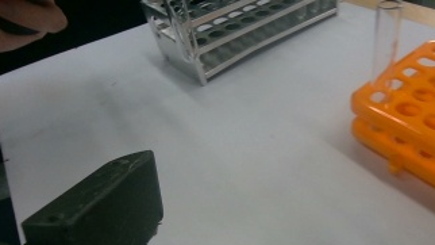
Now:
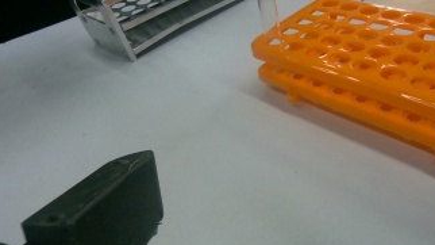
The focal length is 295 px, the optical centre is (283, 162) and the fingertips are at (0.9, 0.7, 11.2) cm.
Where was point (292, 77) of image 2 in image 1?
[394, 140]
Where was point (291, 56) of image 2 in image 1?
[392, 115]
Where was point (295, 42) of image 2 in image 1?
[398, 98]
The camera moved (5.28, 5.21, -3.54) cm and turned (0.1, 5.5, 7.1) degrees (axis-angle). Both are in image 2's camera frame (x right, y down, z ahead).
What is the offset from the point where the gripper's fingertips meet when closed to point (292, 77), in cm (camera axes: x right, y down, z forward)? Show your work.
Match in image 1: (394, 140)
Lens distortion: small
With the camera's turn undone = (394, 140) rotated by (-0.1, -5.5, -7.1) degrees = (359, 130)
Parallax in x = 359 - 292 = 67 px
Pixels from centre = 359 - 283 = 76 px
Depth = (focal length * move right - pixels from centre * move ahead) / parallax = (295 * 5.28 - 76 * (-3.54)) / 67 = (1557.6 - (-269.04)) / 67 = 1826.64 / 67 = 27.3 cm
Right of the camera = (x - centre x) * depth / focal length = (292 - 283) * 27.3 / 295 = 0.8 cm
Down from the camera = (y - centre y) * depth / focal length = (77 - 162) * 27.3 / 295 = -7.9 cm
Offset = (right, down, depth) - fingertips = (0.8, -7.9, 27.3) - (0.9, 0.7, 11.2) = (-0.1, -8.6, 16.1) cm
Would closing now pinch that exact spot? no
